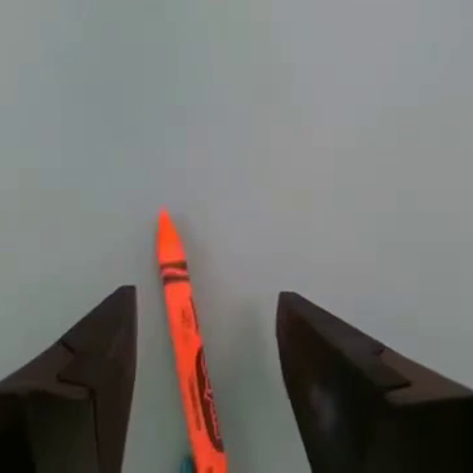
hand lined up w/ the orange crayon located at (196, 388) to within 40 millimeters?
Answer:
yes
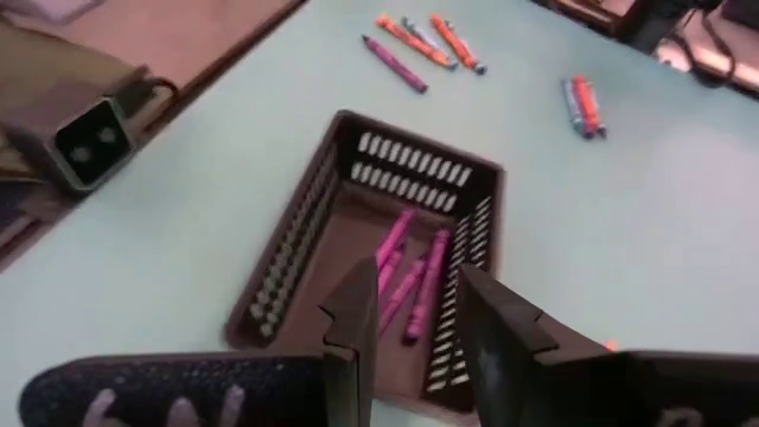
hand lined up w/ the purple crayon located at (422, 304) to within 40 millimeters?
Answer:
no
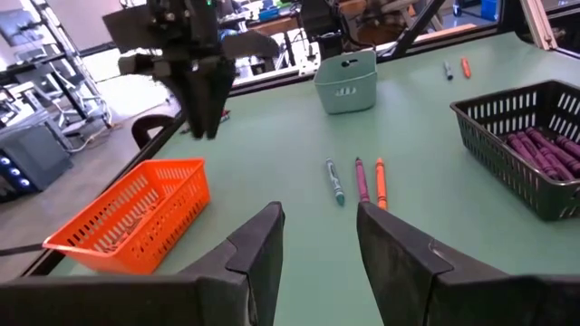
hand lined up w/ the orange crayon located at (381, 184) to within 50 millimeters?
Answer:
no
